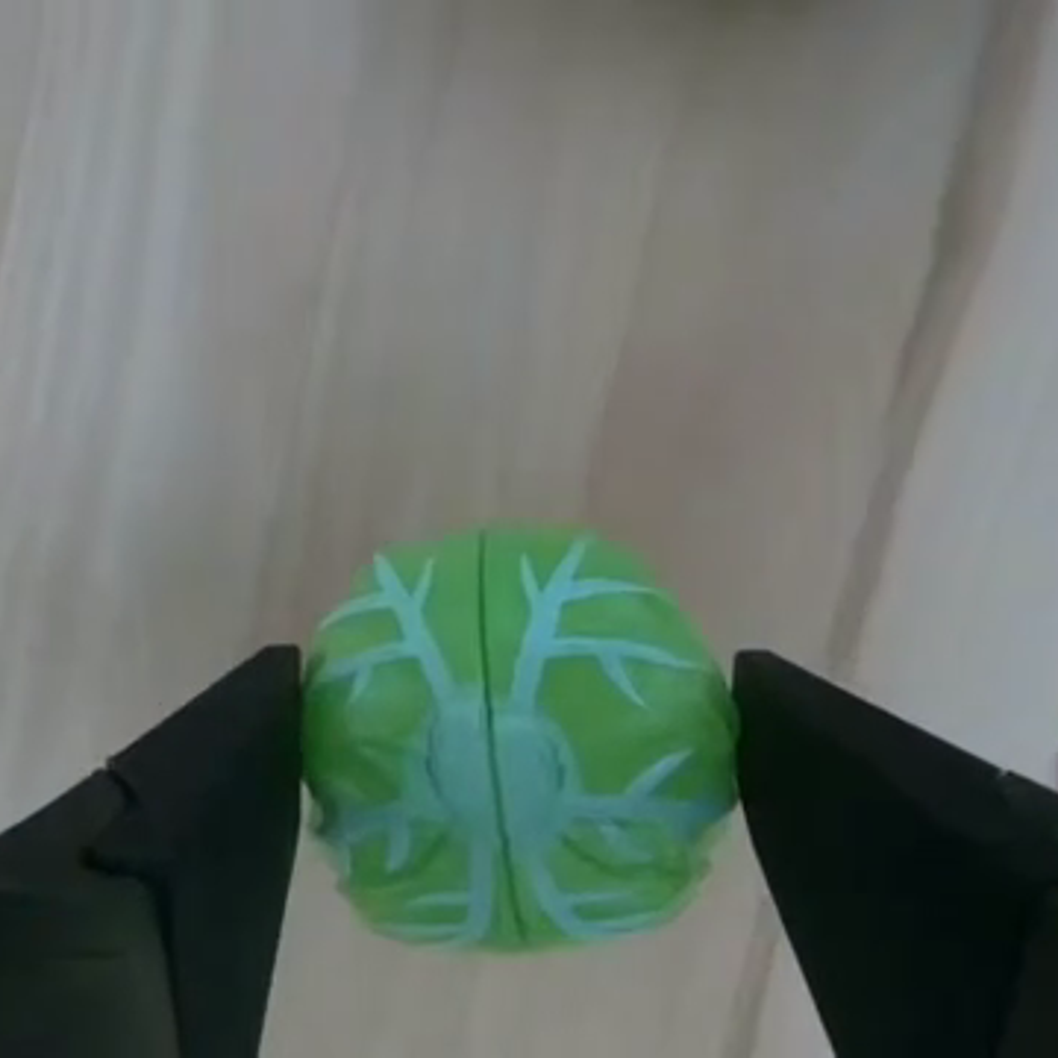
**Question:** I'm curious how wide the light green round produce is. Report lengths in centimeters. Return JSON.
**Answer:** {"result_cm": 4.2}

**Question:** what depth is the light green round produce at
Report lengths in centimeters. Return JSON.
**Answer:** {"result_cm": 8.6}

